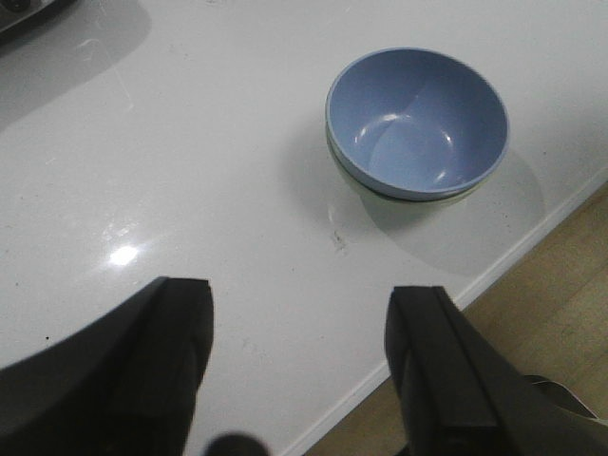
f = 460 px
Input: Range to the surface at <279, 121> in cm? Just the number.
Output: 43.5
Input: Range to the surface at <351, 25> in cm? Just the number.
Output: 48.2
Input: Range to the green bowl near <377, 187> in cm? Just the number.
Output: 32.8
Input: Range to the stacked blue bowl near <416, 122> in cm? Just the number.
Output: 39.9
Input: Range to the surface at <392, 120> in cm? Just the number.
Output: 40.2
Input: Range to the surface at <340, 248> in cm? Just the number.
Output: 37.4
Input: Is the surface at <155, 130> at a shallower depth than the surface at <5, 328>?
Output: No
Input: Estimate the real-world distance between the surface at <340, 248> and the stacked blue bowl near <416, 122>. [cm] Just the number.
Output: 12.8
